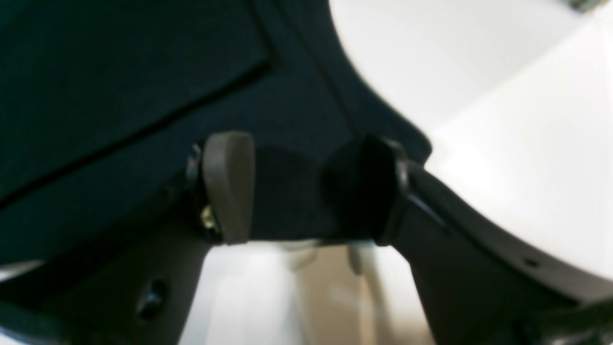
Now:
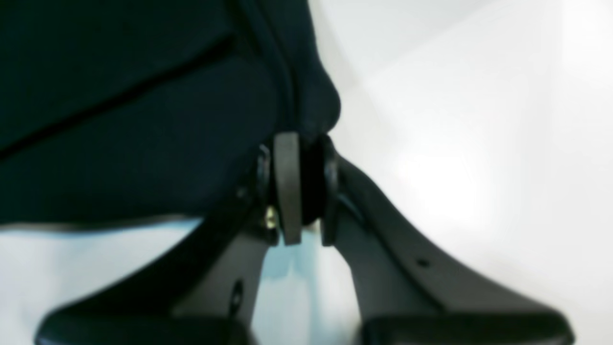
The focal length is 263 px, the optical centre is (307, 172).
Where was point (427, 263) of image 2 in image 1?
on the gripper
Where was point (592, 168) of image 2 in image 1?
out of view
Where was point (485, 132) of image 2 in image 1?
[539, 183]
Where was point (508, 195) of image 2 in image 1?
[571, 251]
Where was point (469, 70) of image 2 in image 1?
[516, 115]
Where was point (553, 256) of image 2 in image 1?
out of view
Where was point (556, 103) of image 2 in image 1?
out of view
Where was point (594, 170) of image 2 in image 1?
out of view
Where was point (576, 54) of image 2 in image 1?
out of view
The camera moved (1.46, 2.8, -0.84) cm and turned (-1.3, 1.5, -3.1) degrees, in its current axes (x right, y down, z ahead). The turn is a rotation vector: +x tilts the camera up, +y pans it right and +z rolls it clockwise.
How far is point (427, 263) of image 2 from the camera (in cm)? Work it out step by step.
Same point in image 1: it moves with the camera, so can't triangulate
Estimated depth ≈ 5.7 cm
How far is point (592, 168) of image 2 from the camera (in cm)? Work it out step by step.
Same point in image 1: out of view, so can't triangulate
Estimated depth ≈ 12.8 cm
